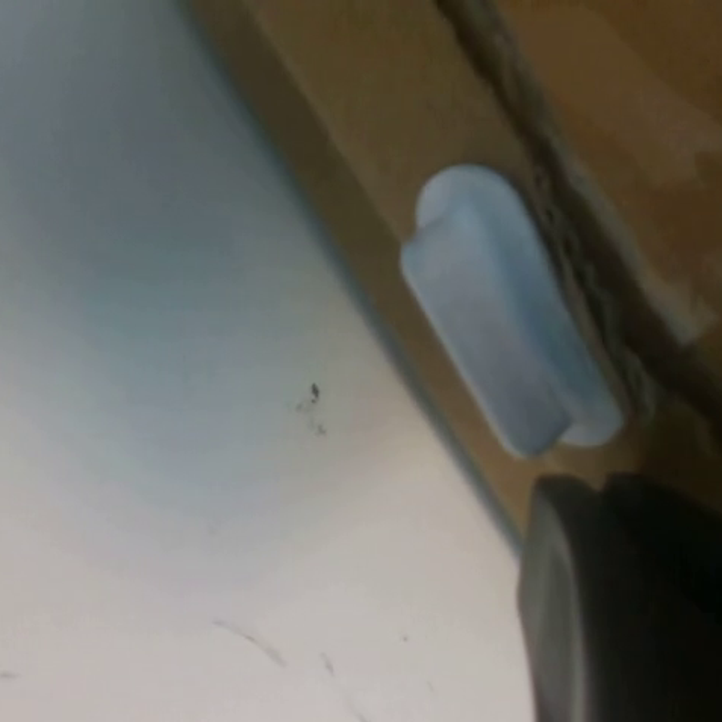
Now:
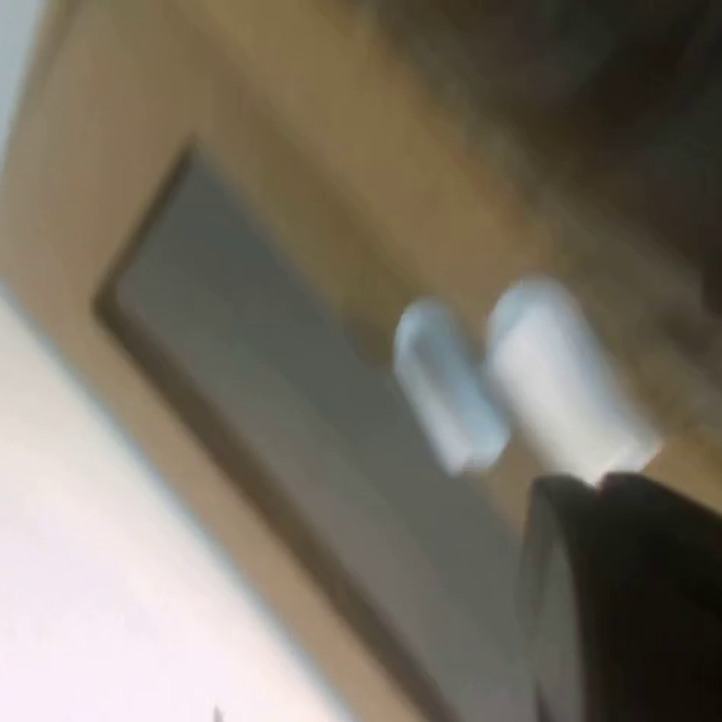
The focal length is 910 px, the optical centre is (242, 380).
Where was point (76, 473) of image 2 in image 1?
[204, 142]
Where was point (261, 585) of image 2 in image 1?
[366, 293]
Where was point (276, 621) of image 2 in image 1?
[371, 333]
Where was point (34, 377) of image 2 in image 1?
[169, 37]
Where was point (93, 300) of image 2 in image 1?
out of view
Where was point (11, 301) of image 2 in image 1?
out of view
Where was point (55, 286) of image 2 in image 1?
out of view
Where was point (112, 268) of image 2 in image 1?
out of view
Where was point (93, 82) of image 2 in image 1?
out of view
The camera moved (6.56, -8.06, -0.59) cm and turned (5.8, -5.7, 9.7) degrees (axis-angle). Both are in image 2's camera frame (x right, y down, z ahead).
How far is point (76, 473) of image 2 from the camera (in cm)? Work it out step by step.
In image 1: (204, 142)
Lens distortion: small
With the camera's turn undone = (204, 142) rotated by (-5.8, 5.7, -9.7) degrees = (263, 240)
Parallax in y = 240 − 473 = -233 px
Pixels from centre = 240 − 380 = -140 px
Depth = (focal length × move down − pixels from centre × move ahead) / parallax = (910 × (-8.06) − (-140) × (-0.59)) / (-233) = (-7334.6 − 82.6) / (-233) = -7417.2 / (-233) = 31.8 cm
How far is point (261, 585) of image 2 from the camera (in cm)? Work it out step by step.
In image 1: (366, 293)
Lens distortion: small
With the camera's turn undone = (366, 293) rotated by (-5.8, 5.7, -9.7) degrees = (449, 357)
Parallax in y = 357 − 585 = -228 px
Pixels from centre = 357 − 380 = -23 px
Depth = (focal length × move down − pixels from centre × move ahead) / parallax = (910 × (-8.06) − (-23) × (-0.59)) / (-228) = (-7334.6 − 13.57) / (-228) = -7348.17 / (-228) = 32.2 cm
